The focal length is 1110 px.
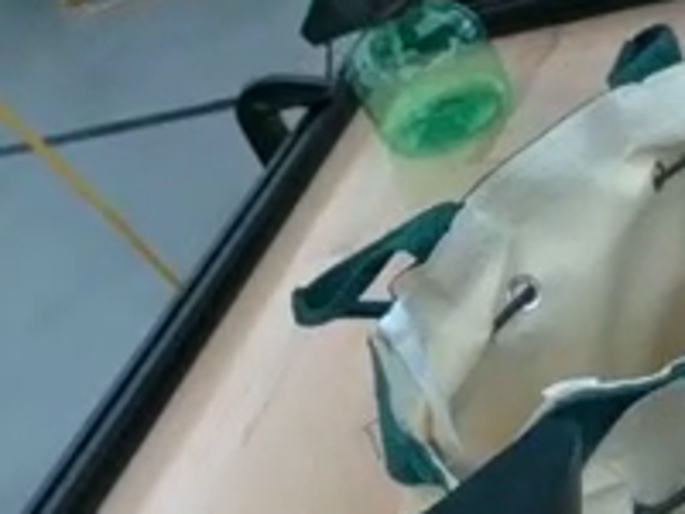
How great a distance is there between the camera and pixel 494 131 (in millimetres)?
653

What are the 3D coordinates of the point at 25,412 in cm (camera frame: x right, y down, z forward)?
(-61.0, 31.4, 245.8)

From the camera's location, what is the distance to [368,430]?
492mm

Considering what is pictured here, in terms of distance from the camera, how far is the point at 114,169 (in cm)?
330.9

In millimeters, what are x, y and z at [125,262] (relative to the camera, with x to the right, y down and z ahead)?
(-482, 12, 2806)

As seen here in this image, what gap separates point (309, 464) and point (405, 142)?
9.39 inches

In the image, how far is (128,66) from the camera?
3.966 meters

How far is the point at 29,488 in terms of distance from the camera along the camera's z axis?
2.228m

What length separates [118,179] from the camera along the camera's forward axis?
10.666ft

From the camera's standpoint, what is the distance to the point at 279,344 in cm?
57.7

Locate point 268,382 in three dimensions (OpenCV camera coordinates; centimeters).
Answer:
(-3.2, 6.0, 55.7)

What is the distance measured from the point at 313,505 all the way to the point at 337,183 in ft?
0.861

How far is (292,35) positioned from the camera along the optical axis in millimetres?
3553

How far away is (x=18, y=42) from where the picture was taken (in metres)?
4.742
